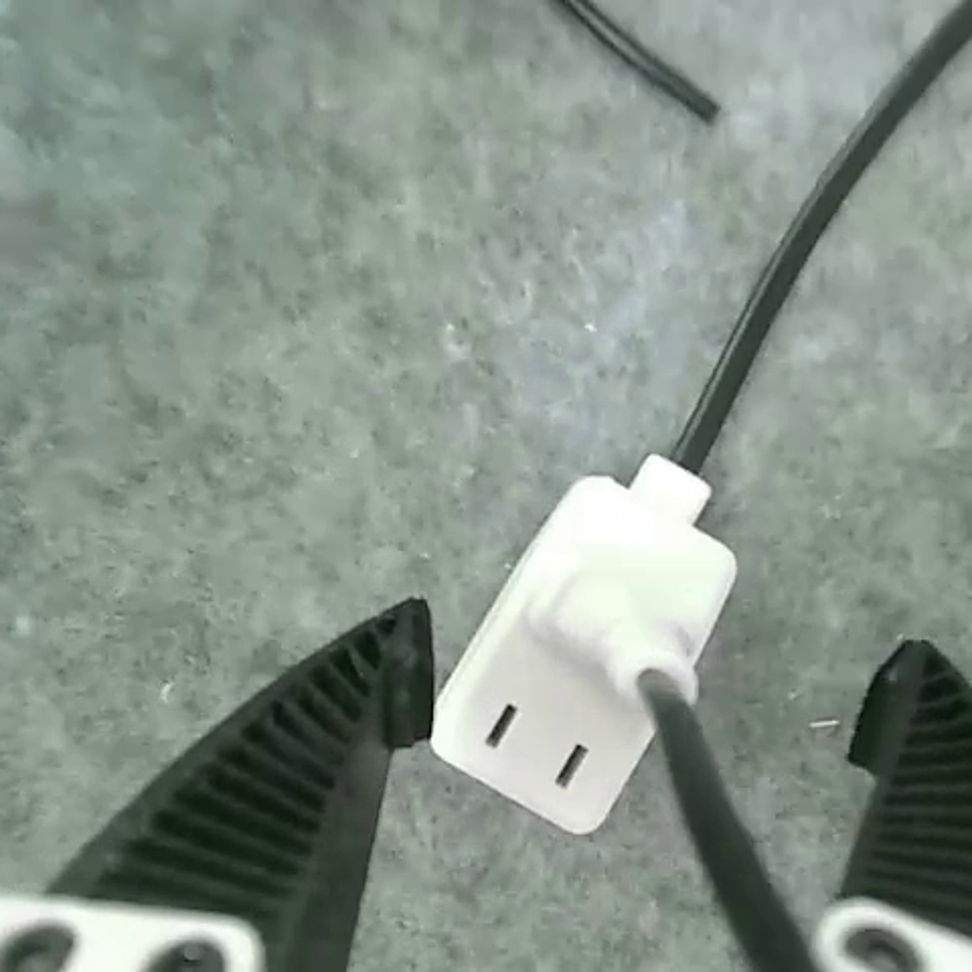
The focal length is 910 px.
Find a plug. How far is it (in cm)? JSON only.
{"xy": [616, 592], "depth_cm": 13.5}
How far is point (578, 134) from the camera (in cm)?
15.3
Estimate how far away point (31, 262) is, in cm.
15.4
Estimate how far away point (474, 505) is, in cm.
15.5
